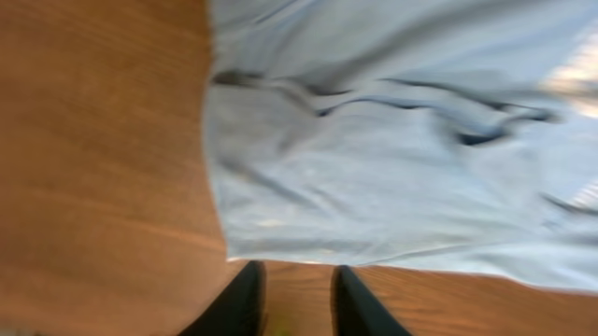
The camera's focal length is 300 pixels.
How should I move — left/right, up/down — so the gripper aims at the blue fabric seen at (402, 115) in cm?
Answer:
5.7 right, 2.5 up
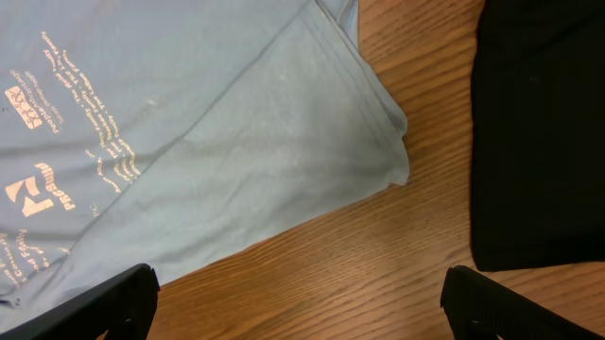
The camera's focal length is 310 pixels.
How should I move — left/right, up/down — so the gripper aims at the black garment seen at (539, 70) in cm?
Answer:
16.4 right, 4.6 up
